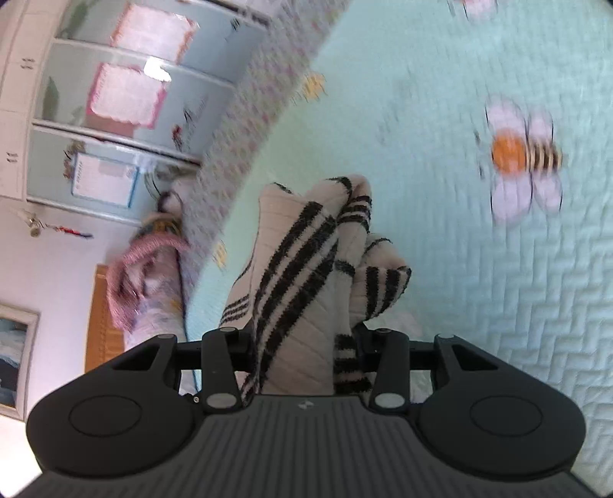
Operator: Check whether the distance from the camera to pixel (265, 400) exceeds 4 cm. Answer yes or no.
Robot: yes
Operator: Estimate the distance that separates pixel (133, 202) and pixel (265, 400). Reply in plain English.
Robot: The distance from pixel (133, 202) to pixel (265, 400) is 271.8 cm.
Operator: Find the depth of pixel (178, 218). Reply in plain English.
Robot: The camera is separated from pixel (178, 218) by 158.9 cm.
Operator: How far back from the lens is pixel (402, 83)? Reply in plain English.
Robot: The camera sees pixel (402, 83) at a depth of 37.4 cm.
Operator: delta depth pixel (408, 297) vs pixel (541, 312)? Reply in plain English.
Robot: Taking pixel (541, 312) as the reference, pixel (408, 297) is farther away by 12.4 cm.
Operator: Compute the depth of pixel (133, 202) in camera coordinates. Reply in plain English.
Robot: Seen from the camera, pixel (133, 202) lies at a depth of 222.7 cm.
